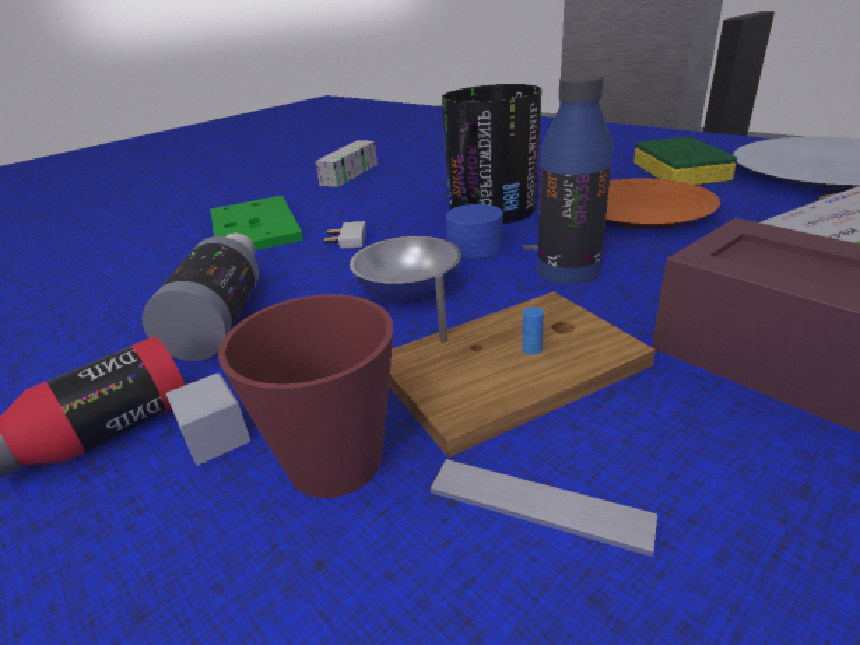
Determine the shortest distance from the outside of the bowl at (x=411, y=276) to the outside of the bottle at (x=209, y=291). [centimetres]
8.0
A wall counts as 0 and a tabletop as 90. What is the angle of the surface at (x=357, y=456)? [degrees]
11
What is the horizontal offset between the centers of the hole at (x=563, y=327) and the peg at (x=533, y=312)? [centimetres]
3.4
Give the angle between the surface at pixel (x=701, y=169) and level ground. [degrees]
88
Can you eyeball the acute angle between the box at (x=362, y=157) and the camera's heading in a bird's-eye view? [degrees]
26
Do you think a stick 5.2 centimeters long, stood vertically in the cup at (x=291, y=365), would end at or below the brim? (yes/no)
yes
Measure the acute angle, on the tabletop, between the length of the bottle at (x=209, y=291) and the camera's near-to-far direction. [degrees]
1
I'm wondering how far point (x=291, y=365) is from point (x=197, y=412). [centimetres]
5.6
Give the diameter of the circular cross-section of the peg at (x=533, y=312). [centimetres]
1.3
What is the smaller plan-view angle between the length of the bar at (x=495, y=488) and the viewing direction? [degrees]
64
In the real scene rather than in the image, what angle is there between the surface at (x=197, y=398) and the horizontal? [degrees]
0
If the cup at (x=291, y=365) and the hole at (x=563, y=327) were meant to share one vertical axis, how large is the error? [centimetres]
17.6
